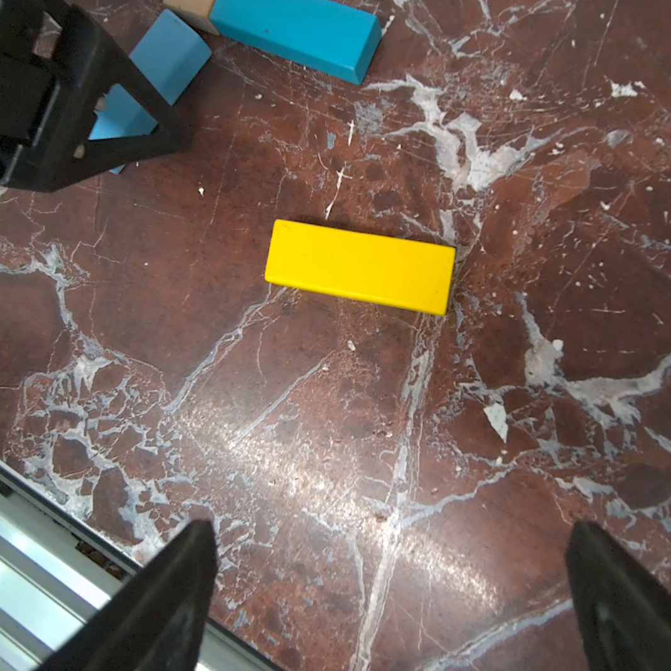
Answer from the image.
Give the end-effector-frame move to the long yellow bar, all three parts. Roughly is fine.
0.02 metres to the left, 0.01 metres up, 0.13 metres forward
